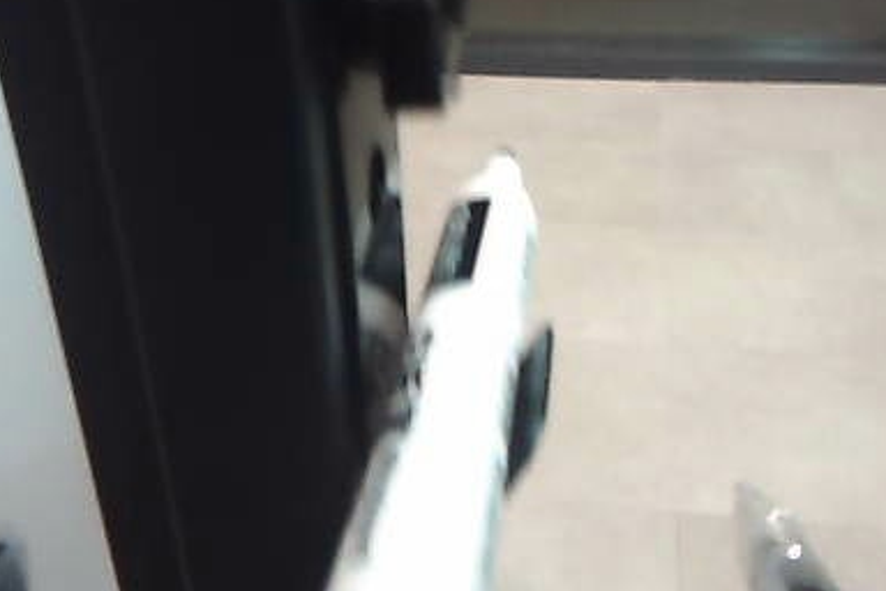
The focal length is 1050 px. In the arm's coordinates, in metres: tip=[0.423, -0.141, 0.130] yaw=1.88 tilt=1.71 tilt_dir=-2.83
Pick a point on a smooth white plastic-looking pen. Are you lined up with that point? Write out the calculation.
Smooth white plastic-looking pen: pixel (437, 499)
Going straight down, the gripper lands at: (387, 577)
Gap right in the image ≈ 0.003 m
Gap up in the image ≈ 0.010 m
Image right, in the arm's axes = (cos(yaw), sin(yaw)) = (cos(1.88), sin(1.88)) = (-0.304, 0.953)
Image up, in the arm's axes = (-sin(yaw), cos(yaw)) = (-0.953, -0.304)
Move = gap right × image right + gap up × image up = 0.003 × (-0.304, 0.953) + 0.010 × (-0.953, -0.304) = (-0.010, 0.000) m
Target = tip + move = (0.423, -0.141) + (-0.010, 0.000) = (0.413, -0.141) m
Distance to move = √((-0.010)² + 0.000²) = 0.010 m
Lined up (within 0.02 m)? 0.010 < 0.02, so yes
